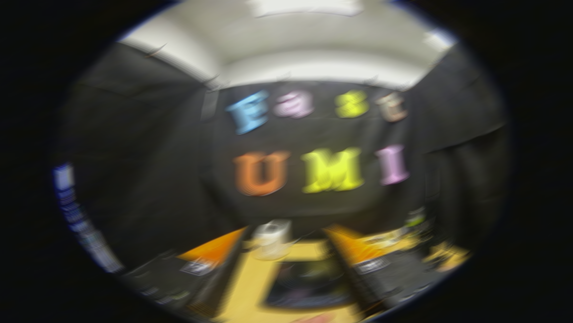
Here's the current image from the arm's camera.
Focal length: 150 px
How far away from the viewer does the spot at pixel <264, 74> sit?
63 inches.
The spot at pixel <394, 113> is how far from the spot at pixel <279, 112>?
37 inches.
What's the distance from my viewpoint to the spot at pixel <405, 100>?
35 inches.
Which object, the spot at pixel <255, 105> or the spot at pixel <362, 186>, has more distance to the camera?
The spot at pixel <255, 105>.
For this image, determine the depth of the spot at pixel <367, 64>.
55 inches.
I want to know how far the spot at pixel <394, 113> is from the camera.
37 inches.
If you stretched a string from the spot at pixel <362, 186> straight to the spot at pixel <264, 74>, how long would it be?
70 inches.
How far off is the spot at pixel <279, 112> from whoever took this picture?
42 inches.
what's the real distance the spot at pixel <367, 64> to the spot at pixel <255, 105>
67 inches.
